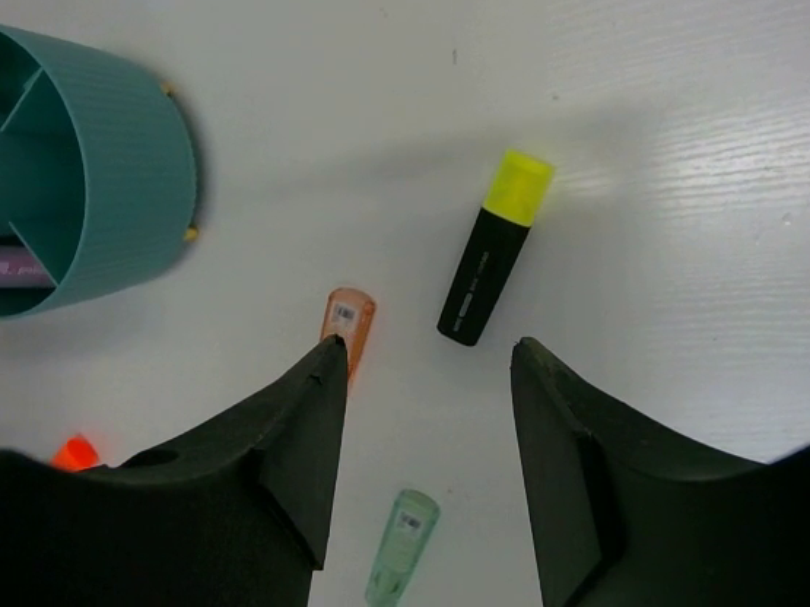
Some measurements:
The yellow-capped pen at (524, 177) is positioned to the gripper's right.
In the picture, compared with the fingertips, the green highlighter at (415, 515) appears lower.
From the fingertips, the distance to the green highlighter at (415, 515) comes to 22.5 cm.
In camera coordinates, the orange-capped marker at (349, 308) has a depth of 32.5 cm.
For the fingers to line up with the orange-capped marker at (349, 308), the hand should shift 4.7 cm left.
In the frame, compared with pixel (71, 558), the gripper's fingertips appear higher.
